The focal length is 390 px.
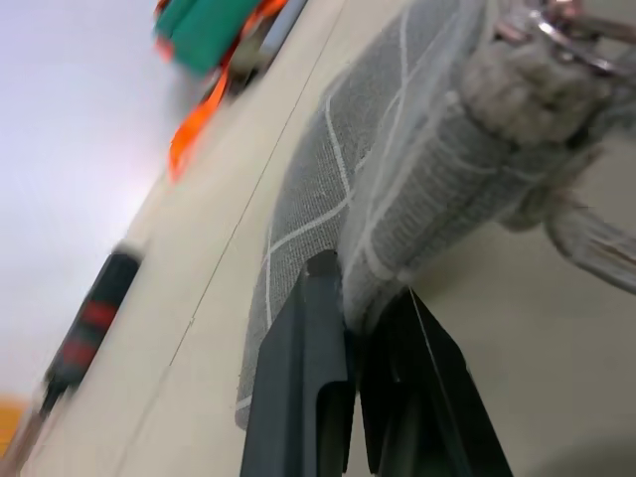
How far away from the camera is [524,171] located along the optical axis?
0.06 metres

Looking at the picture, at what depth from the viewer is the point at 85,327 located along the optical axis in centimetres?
39.7

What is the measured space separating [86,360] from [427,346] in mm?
434

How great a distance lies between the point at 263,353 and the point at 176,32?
1.859ft

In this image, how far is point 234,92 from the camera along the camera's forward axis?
535mm

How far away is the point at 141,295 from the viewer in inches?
16.41

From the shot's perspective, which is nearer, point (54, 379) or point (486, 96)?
point (486, 96)

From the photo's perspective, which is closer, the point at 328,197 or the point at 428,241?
the point at 428,241

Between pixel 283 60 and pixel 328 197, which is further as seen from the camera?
pixel 283 60

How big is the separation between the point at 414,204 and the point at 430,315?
20 mm

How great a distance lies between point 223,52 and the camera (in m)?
0.54

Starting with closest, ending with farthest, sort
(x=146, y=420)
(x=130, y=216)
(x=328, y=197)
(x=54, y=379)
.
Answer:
(x=328, y=197), (x=146, y=420), (x=54, y=379), (x=130, y=216)

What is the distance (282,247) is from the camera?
0.377 ft

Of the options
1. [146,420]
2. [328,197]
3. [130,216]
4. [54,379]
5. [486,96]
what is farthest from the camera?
[130,216]

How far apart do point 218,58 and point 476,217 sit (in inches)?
22.28

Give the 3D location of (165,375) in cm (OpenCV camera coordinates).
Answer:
(-10.8, 9.7, 27.8)

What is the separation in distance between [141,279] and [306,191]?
0.39 m

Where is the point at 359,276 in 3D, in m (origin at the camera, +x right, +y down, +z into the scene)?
(0.007, 0.006, 0.063)

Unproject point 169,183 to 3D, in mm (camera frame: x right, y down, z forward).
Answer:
(-216, -83, 573)

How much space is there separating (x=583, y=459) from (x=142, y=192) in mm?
699

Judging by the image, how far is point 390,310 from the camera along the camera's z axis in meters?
0.07

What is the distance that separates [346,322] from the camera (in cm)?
6.5

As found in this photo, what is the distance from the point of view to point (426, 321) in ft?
0.22
